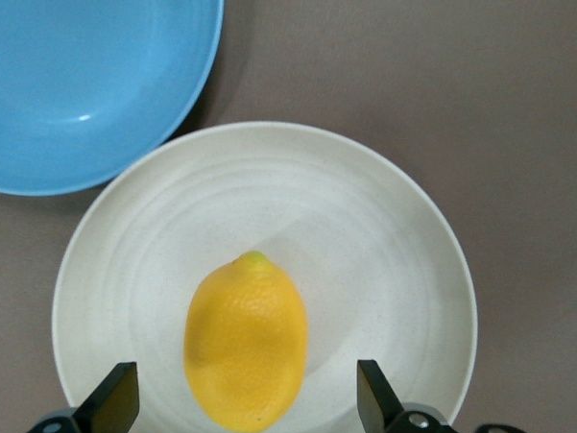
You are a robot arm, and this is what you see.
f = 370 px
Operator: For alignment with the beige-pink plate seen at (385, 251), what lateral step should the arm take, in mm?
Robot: right: 74 millimeters
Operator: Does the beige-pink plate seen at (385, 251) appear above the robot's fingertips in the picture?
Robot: yes
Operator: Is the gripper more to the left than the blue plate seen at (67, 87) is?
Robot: no
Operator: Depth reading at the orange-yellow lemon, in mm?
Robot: 165 millimeters
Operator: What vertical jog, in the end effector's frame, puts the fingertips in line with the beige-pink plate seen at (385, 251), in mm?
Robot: up: 44 millimeters
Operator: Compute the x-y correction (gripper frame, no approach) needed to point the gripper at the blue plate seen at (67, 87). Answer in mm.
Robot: left: 99 millimeters, then up: 133 millimeters
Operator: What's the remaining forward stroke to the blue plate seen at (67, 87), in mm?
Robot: 52 millimeters
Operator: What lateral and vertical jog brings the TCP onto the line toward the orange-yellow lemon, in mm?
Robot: right: 0 millimeters, then up: 11 millimeters
